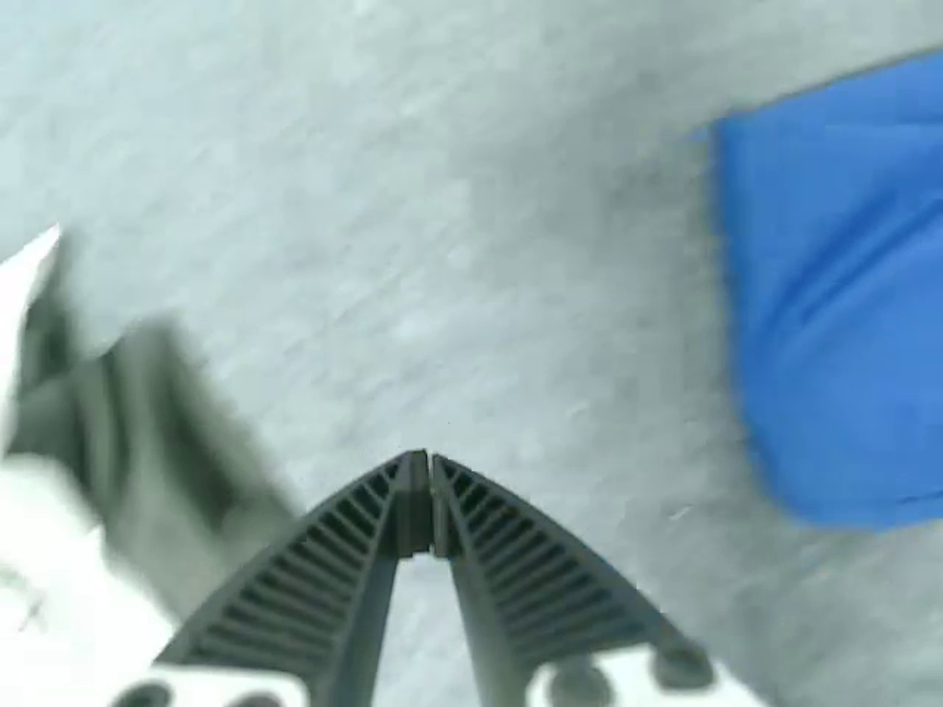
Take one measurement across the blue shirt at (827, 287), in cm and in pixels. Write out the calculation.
Real span ≈ 15.8 cm
Edges: (827, 87), (827, 525)
Span in pixels = 525 - 87 = 438 px
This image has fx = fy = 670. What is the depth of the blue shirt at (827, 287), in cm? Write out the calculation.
Distance = focal length * real span / span in pixels = 670 * 15.8 / 438 = 24.2 cm
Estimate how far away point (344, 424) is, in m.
0.26
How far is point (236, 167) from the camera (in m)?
0.25
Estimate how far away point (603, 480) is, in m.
0.26
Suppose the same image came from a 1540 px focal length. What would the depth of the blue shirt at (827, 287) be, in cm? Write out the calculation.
Distance = focal length * real span / span in pixels = 1540 * 15.8 / 438 = 55.6 cm
